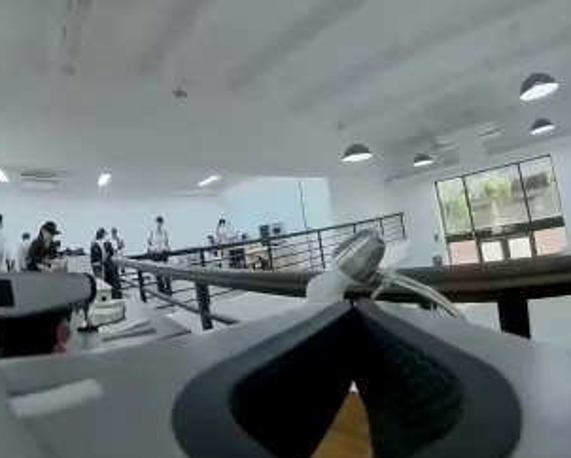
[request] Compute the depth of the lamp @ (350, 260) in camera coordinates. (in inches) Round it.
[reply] 13 in
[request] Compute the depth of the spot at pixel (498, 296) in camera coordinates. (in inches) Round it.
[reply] 18 in
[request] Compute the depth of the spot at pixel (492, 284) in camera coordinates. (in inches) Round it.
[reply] 18 in
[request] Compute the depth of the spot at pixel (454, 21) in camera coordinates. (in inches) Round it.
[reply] 105 in
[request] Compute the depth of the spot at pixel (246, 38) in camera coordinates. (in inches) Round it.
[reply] 128 in
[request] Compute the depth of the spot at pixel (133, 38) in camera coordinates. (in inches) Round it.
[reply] 121 in
